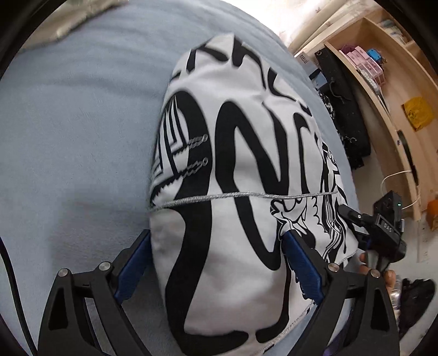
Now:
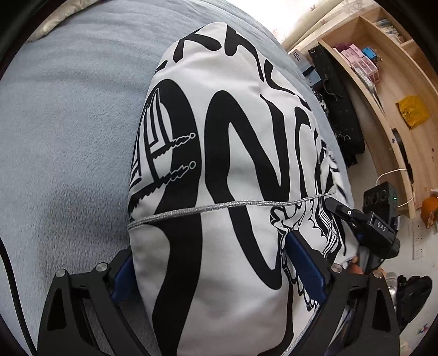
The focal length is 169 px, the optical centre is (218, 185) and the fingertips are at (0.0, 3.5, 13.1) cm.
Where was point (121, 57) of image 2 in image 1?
[137, 65]
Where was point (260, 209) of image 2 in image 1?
[261, 200]
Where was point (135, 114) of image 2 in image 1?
[154, 119]
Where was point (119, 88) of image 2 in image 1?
[138, 95]
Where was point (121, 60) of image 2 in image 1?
[137, 68]
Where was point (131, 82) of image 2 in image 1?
[148, 89]
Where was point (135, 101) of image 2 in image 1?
[153, 106]
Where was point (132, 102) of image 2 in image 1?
[151, 108]
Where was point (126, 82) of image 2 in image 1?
[143, 89]
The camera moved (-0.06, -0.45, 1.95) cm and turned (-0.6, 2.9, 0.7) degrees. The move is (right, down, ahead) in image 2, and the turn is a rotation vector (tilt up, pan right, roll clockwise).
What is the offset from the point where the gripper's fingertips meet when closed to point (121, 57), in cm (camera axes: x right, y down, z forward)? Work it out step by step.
In image 1: (137, 65)
Lens distortion: too large to triangulate
Estimated depth ≈ 11.8 cm
Right of the camera ≈ -10.3 cm
Down from the camera ≈ -13.7 cm
Offset = (right, down, depth) - fingertips = (-10.3, -13.7, 11.8) - (0.0, 3.5, 13.1) = (-10.3, -17.2, -1.3) cm
Between the fingers? no
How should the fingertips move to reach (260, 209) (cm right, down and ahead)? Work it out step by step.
In image 1: (261, 200)
Lens distortion: too large to triangulate
Estimated depth ≈ 9.4 cm
Right of the camera = (x - centre x) × depth / focal length = (260 - 218) × 9.4 / 169 = 2.3 cm
Down from the camera = (y - centre y) × depth / focal length = (209 - 185) × 9.4 / 169 = 1.3 cm
Offset = (right, down, depth) - fingertips = (2.3, 1.3, 9.4) - (0.0, 3.5, 13.1) = (2.3, -2.2, -3.7) cm
Between the fingers? no
